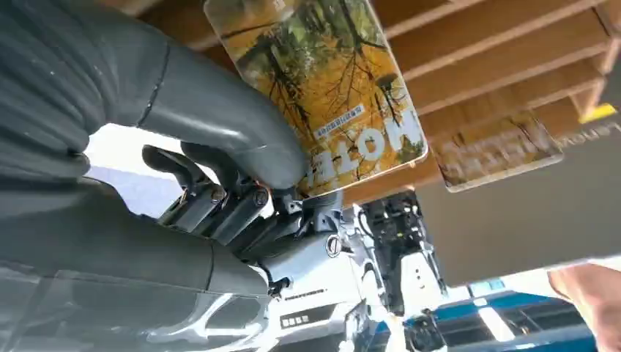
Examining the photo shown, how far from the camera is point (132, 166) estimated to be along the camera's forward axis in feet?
1.276
